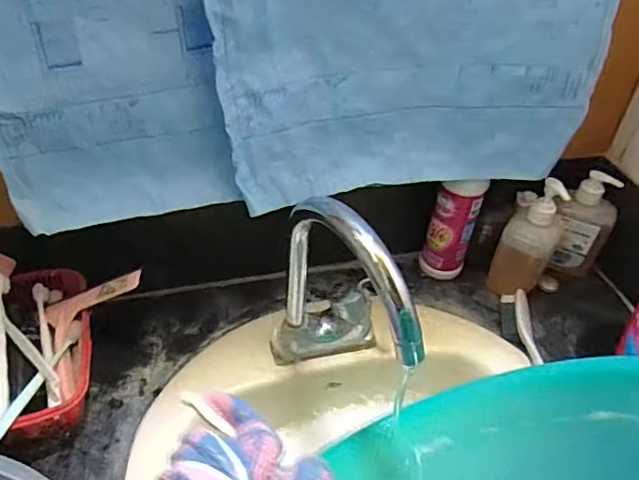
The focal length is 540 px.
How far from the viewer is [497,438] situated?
1.752 ft

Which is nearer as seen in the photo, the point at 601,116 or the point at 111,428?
the point at 111,428

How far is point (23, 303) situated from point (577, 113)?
0.689 metres

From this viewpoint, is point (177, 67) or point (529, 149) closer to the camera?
point (177, 67)

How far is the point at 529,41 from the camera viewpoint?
1.978ft

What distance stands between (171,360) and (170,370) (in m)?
0.015

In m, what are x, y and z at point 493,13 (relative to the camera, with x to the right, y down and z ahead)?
(0.187, -0.244, 0.592)

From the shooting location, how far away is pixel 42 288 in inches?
25.98

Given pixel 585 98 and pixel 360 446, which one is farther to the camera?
pixel 585 98

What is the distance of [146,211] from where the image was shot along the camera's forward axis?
0.585 metres

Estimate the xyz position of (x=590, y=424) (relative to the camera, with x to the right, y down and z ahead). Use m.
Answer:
(0.234, 0.159, 0.483)

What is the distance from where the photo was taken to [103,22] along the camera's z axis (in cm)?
50.0

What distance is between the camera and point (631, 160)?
0.780m

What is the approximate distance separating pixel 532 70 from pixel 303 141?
0.266m

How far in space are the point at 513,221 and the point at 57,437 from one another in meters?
0.637

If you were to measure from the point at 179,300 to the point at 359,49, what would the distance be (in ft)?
1.342

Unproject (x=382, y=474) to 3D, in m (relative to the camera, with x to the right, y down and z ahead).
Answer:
(0.061, 0.230, 0.533)

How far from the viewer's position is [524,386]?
52.5 cm

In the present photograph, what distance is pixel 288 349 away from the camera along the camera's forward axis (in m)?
0.655

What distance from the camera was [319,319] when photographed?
2.174 feet

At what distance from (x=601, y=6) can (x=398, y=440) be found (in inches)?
19.48

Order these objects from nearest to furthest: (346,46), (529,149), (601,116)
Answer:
1. (346,46)
2. (529,149)
3. (601,116)

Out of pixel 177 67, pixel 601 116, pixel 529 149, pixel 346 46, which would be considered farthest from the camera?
pixel 601 116
